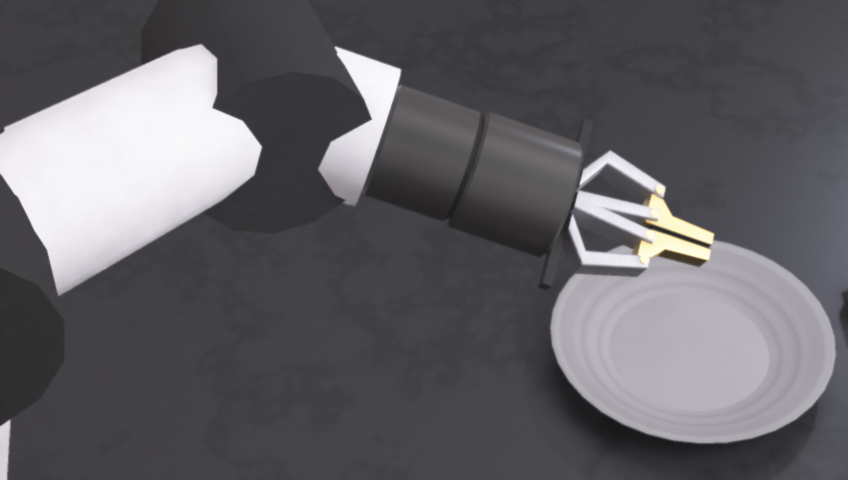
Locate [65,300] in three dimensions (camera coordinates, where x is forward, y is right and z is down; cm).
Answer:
(109.2, -29.0, 4.9)

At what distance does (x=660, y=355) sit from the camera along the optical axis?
1017 mm

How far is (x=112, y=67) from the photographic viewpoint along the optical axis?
1.327 meters

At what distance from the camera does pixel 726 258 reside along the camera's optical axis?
1.070 metres

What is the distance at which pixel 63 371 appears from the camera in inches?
40.75

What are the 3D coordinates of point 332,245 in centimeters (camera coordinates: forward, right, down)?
(112.7, -7.6, 0.5)

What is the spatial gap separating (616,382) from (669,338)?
0.064 m

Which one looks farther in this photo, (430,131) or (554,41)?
(554,41)

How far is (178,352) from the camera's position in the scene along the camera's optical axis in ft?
3.428

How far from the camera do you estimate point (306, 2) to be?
746 millimetres

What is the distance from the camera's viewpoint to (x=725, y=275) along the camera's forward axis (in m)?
1.065

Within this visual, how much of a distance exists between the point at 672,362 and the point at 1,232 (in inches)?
23.64

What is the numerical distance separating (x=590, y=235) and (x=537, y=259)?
53 millimetres

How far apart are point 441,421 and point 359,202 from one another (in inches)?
10.00

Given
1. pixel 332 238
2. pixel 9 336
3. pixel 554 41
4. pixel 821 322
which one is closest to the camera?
pixel 9 336

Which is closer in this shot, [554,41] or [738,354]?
[738,354]

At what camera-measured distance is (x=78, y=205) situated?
0.588 meters
